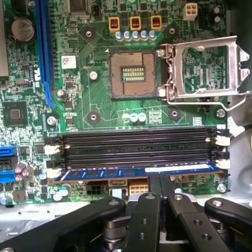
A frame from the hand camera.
1. Distance from the raised silver bracket at (203, 68) to the processor socket at (131, 72)? In inches, please.
2.6 inches.
2. For my lab report, what is the width of the processor socket at (131, 72)? In inches, please.
1.6 inches.
3. What's the distance to the ram at (101, 174) from the camera position? In inches, please.
7.6 inches.
